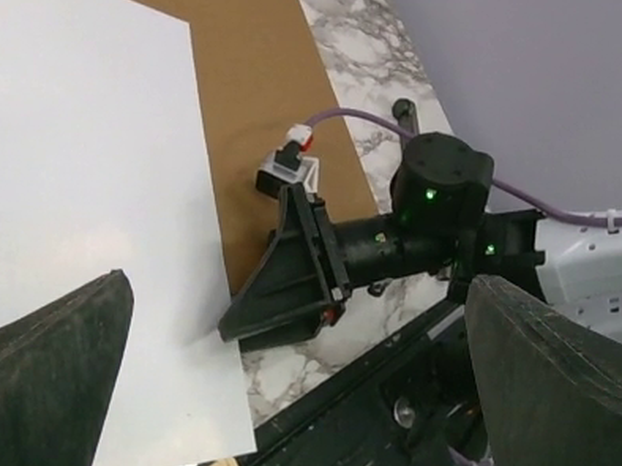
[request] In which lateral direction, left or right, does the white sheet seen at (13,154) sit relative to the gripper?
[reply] left
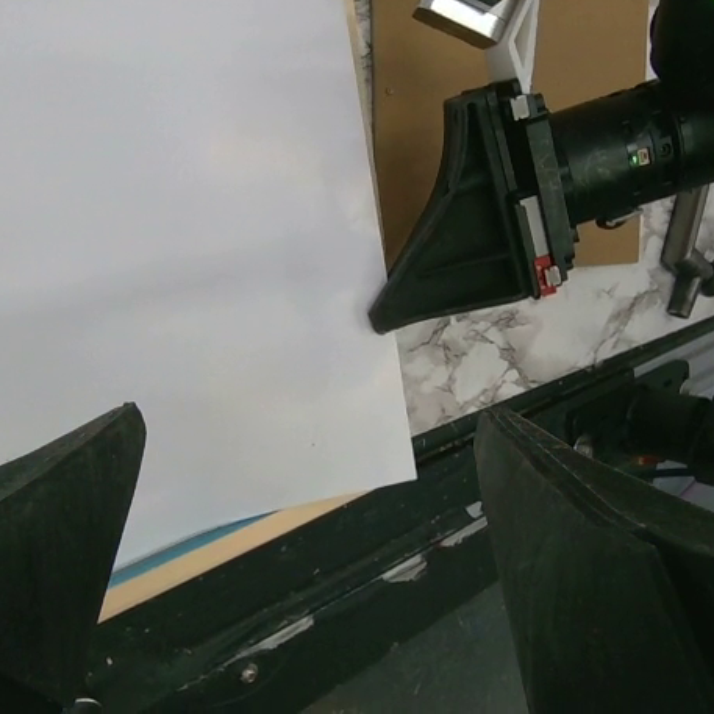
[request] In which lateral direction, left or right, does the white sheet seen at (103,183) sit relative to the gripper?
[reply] left
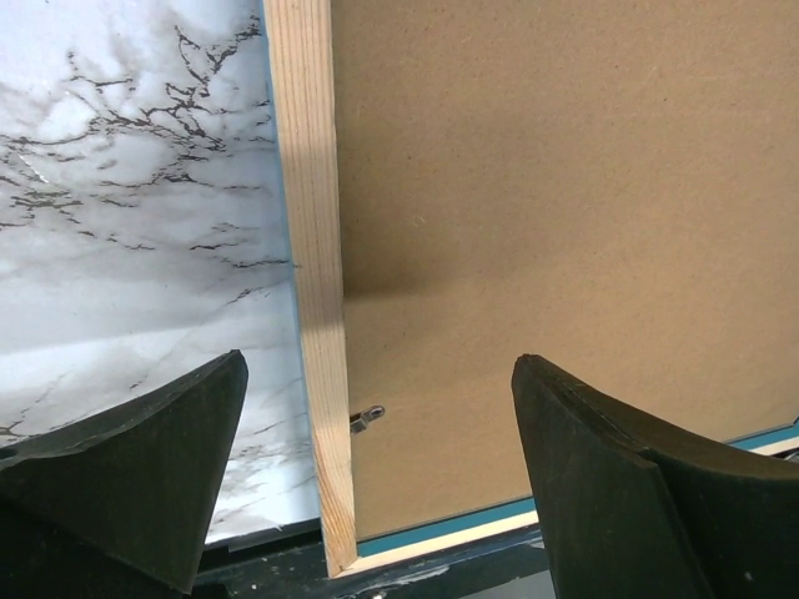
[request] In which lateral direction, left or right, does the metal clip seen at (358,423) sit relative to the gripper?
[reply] left
